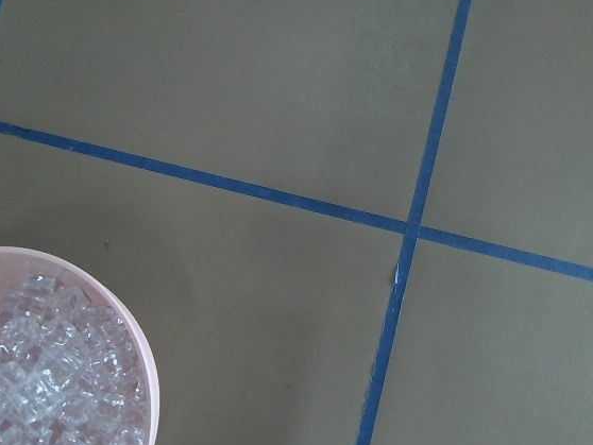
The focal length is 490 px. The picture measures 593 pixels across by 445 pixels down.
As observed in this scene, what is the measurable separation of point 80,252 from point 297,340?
0.188 meters

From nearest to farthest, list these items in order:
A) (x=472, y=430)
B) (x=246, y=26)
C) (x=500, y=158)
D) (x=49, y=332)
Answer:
(x=49, y=332)
(x=472, y=430)
(x=500, y=158)
(x=246, y=26)

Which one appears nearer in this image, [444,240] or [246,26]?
[444,240]

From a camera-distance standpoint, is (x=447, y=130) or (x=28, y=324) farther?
(x=447, y=130)

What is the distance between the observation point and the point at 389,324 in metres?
0.377

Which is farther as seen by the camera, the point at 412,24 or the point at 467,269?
the point at 412,24

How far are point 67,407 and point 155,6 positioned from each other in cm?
33.4

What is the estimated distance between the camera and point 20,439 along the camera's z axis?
32.8cm

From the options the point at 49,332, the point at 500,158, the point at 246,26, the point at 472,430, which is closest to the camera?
the point at 49,332

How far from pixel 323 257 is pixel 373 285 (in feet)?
0.145

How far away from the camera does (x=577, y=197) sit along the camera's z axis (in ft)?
1.281

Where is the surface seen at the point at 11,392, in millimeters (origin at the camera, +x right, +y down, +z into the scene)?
(-191, 114, 326)

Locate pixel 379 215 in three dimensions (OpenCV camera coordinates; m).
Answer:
(0.066, -0.006, 0.393)

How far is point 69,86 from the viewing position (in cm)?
42.1

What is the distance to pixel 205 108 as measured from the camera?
0.413 m

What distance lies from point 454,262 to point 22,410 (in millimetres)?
323

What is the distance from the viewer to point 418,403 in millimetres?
367

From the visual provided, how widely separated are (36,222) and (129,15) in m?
0.198

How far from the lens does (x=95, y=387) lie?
334mm

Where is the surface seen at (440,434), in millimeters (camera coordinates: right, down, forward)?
(105, 156, 362)

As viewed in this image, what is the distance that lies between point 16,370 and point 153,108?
22.5 cm

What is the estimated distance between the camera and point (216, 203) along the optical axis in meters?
0.398

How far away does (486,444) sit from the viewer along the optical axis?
1.182 feet
